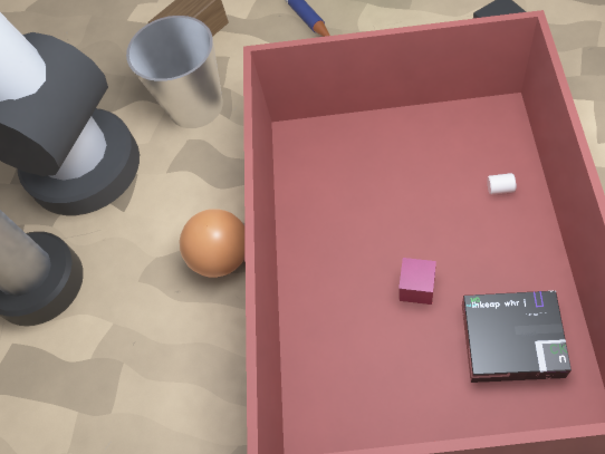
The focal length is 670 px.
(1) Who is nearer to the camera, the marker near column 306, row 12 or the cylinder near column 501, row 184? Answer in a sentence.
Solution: Between the marker near column 306, row 12 and the cylinder near column 501, row 184, the one more in the foreground is the cylinder.
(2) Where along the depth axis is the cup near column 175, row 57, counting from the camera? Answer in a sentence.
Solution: The distance from the camera to the cup near column 175, row 57 is 0.773 m.
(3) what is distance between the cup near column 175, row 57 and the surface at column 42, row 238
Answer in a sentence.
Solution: The segment joining the cup near column 175, row 57 and the surface at column 42, row 238 has a length of 0.246 m.
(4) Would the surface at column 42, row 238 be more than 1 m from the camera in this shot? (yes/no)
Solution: No
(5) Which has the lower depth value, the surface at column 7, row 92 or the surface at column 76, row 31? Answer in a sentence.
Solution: In this photo, of the surface at column 7, row 92 and the surface at column 76, row 31, the one closer to the camera is the surface at column 7, row 92.
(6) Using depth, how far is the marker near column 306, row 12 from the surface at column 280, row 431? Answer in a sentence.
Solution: Measured point to point, the marker near column 306, row 12 and the surface at column 280, row 431 are 0.497 m apart.
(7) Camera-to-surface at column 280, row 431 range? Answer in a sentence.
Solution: The surface at column 280, row 431 sits 0.592 m from the camera.
